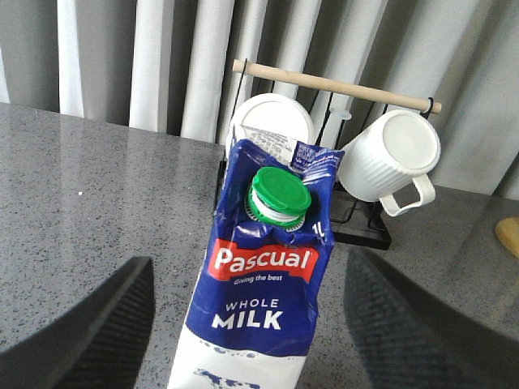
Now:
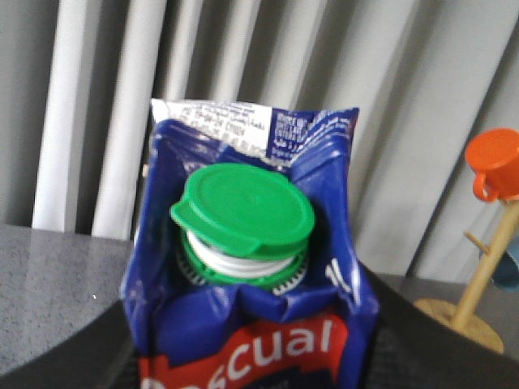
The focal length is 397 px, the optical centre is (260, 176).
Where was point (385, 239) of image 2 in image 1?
[475, 155]
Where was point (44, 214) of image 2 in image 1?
[139, 115]
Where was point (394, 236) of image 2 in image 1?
[485, 152]
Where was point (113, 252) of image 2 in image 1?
[201, 152]
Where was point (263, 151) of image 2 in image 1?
moved
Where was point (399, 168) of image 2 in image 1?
[502, 76]
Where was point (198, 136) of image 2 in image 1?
moved
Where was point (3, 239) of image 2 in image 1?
[107, 135]
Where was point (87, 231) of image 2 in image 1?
[177, 133]
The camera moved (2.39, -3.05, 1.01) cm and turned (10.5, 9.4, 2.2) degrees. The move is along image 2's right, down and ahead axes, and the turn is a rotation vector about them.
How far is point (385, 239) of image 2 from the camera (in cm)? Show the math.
In image 1: (475, 155)
Lens distortion: small
Without the rotation = (475, 155) rotated by (-10.5, -9.4, -2.2) degrees = (398, 221)
Disparity in y = 221 − 239 = -18 px
Pixels from centre = 221 − 176 = 45 px
Depth = (focal length × move down − pixels from centre × move ahead) ÷ disparity = (397 × (-3.05) − 45 × 1.01) ÷ (-18) = (-1210.85 − 45.45) ÷ (-18) = -1256.3 ÷ (-18) = 69.8 cm
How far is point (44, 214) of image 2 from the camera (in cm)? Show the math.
In image 1: (139, 115)
Lens distortion: small
Without the rotation = (139, 115) rotated by (-10.5, -9.4, -2.2) degrees = (64, 193)
Disparity in y = 193 − 214 = -21 px
Pixels from centre = 193 − 176 = 17 px
Depth = (focal length × move down − pixels from centre × move ahead) ÷ disparity = (397 × (-3.05) − 17 × 1.01) ÷ (-21) = (-1210.85 − 17.17) ÷ (-21) = -1228.02 ÷ (-21) = 58.5 cm
